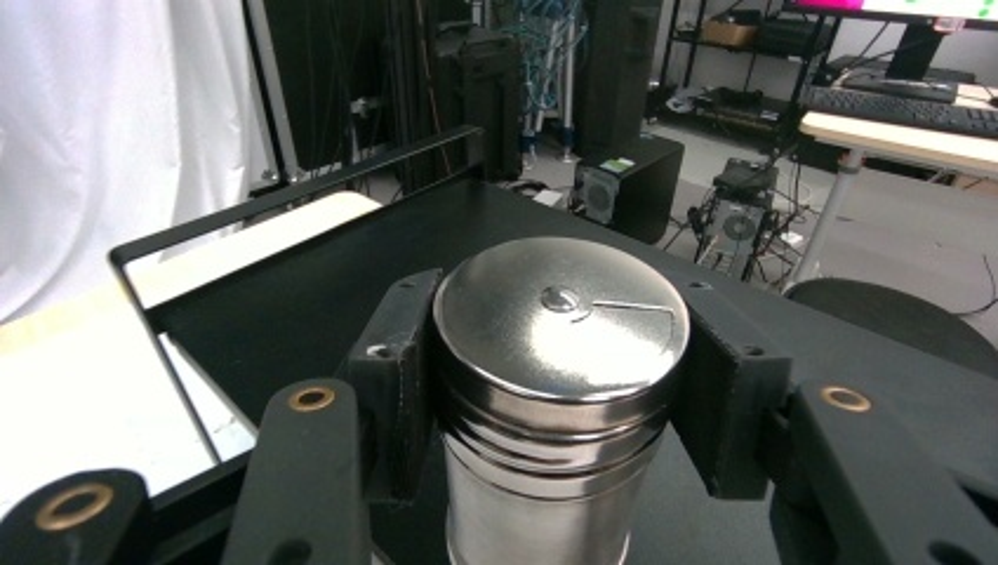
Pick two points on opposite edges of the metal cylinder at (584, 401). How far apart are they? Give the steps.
Real span ≈ 3.4 cm
Opposite edges: (441, 401), (669, 401)
Span in pixels = 669 - 441 = 228 px
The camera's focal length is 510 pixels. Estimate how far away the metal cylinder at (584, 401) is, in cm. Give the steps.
Distance from the camera = focal length × real span / span in pixels = 510 × 3.4 / 228 = 7.6 cm
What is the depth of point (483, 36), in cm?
183.7
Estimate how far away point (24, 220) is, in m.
1.329
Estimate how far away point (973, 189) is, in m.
1.293
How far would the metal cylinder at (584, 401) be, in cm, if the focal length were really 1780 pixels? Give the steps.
Distance from the camera = focal length × real span / span in pixels = 1780 × 3.4 / 228 = 26.5 cm
